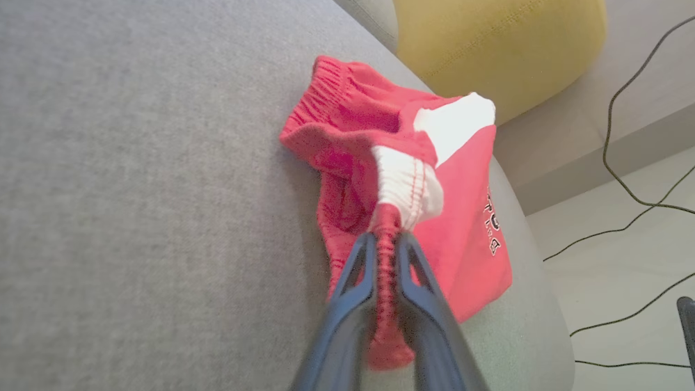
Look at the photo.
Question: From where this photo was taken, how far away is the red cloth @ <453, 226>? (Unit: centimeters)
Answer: 15.3cm

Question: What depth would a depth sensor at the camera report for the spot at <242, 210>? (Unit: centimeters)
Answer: 15.3cm

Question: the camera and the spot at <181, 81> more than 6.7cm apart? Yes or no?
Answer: yes

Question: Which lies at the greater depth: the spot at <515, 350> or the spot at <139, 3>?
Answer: the spot at <515, 350>

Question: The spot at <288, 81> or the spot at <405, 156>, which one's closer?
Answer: the spot at <405, 156>

